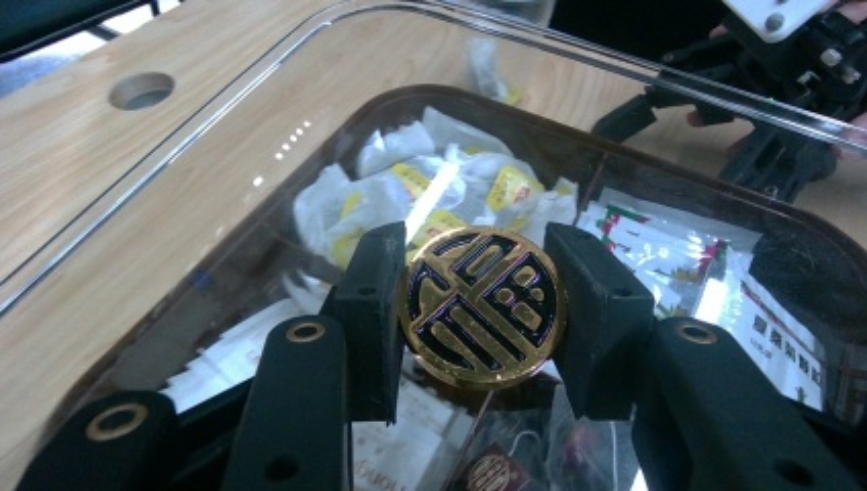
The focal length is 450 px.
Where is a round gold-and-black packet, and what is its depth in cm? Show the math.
Position in the image: (481, 305)
Opposite edges: (481, 228), (481, 387)
Span in pixels = 387 - 228 = 159 px
True span ~ 3.5 cm
Distance from the camera = focal length * true span / span in pixels = 450 * 3.5 / 159 = 9.9 cm
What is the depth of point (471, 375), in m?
0.087
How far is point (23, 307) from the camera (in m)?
0.240
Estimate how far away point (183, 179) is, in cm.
29.6
